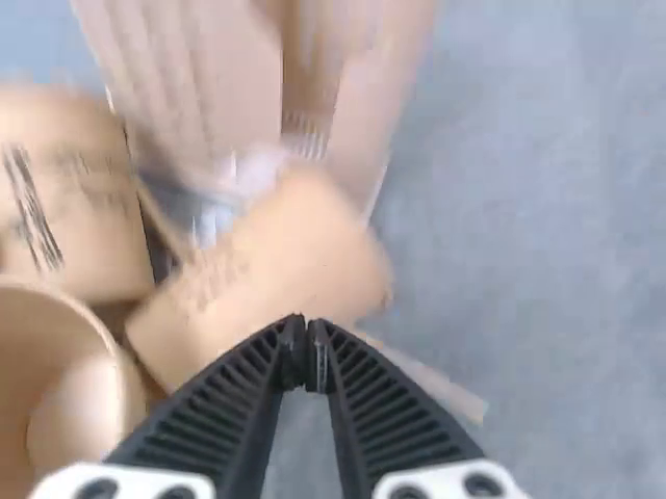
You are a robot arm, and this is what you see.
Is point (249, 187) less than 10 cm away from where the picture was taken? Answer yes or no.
No
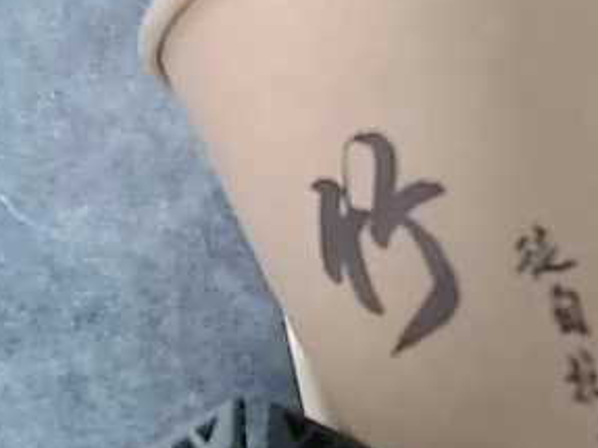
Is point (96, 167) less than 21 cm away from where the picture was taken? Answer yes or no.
Yes
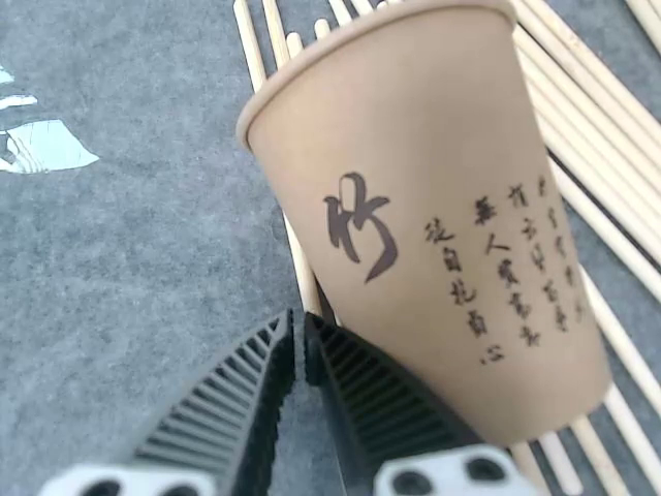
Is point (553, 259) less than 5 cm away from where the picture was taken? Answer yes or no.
No
